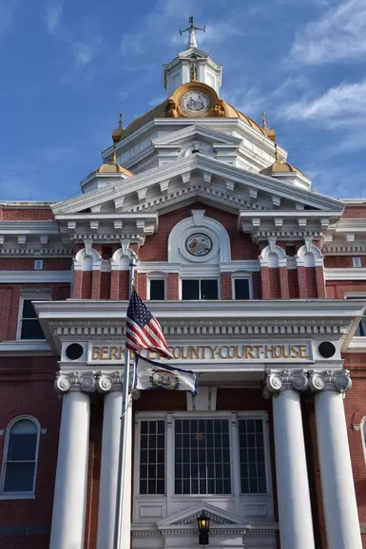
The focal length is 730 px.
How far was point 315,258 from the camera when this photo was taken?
75.9ft

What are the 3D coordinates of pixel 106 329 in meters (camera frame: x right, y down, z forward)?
(-2.18, 1.56, 20.91)

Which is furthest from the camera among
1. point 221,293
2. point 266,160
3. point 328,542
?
point 266,160

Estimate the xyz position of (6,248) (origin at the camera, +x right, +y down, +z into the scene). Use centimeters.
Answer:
(-603, -89, 2493)

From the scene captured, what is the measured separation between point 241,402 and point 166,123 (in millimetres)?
18563

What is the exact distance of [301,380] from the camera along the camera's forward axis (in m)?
20.3

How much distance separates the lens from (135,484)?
69.6 ft

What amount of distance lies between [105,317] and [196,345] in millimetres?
2714

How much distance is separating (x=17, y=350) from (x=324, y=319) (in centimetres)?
969

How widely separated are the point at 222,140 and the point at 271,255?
475 inches

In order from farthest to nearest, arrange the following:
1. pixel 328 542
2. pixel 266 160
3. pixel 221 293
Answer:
pixel 266 160 > pixel 221 293 > pixel 328 542

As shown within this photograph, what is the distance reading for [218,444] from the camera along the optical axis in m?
21.8

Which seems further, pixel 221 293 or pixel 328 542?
pixel 221 293

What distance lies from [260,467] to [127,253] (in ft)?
25.5

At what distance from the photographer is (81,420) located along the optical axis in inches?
785

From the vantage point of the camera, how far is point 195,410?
22.1m

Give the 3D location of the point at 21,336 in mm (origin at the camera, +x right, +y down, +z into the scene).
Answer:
(-5287, 2037, 23907)

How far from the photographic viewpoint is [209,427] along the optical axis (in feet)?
72.4

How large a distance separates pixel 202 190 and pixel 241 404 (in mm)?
7208

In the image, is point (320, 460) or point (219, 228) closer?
point (320, 460)

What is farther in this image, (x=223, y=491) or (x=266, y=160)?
(x=266, y=160)

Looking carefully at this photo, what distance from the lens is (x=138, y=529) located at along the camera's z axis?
67.8 feet

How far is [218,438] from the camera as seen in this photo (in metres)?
21.9
